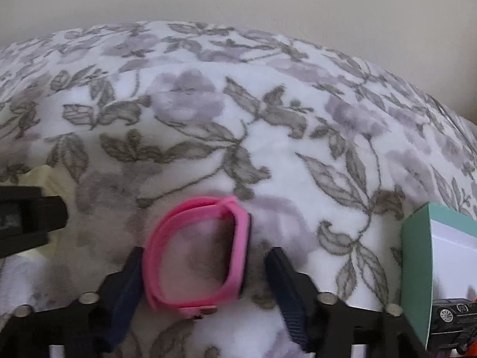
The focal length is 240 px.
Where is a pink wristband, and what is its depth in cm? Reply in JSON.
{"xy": [195, 210], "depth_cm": 12.4}
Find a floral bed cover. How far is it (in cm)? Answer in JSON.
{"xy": [149, 116], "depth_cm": 17.7}
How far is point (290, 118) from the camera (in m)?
0.175
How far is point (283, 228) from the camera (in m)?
0.130
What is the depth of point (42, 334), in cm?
5.7
